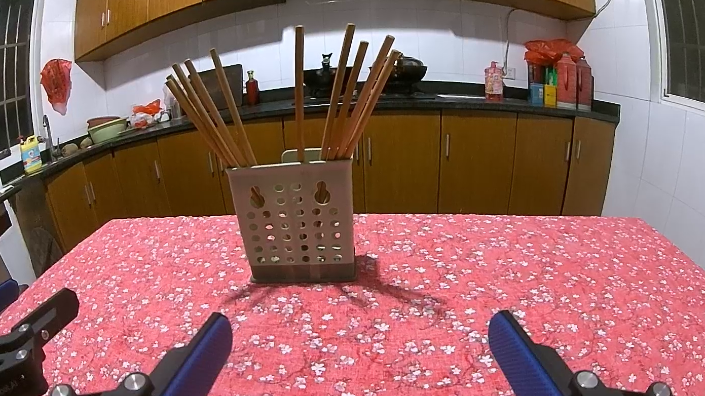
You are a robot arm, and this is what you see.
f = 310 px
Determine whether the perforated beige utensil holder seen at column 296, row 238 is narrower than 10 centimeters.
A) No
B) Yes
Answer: A)
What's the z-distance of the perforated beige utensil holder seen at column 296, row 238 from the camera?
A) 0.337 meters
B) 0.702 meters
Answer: A)
